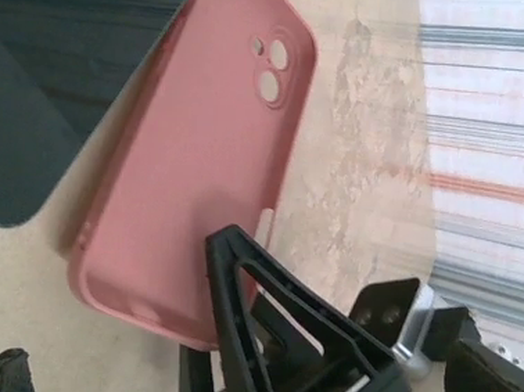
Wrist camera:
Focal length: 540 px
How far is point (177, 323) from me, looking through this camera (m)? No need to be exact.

It's 0.21m away.

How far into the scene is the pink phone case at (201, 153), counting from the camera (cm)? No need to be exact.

The camera is 22cm from the pink phone case at (201, 153).

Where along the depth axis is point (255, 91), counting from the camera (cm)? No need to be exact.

Point (255, 91) sits about 24cm away.

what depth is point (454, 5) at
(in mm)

Its depth is about 495mm.

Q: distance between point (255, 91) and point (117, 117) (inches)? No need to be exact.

I get 3in.

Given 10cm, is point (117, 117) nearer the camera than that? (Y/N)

N

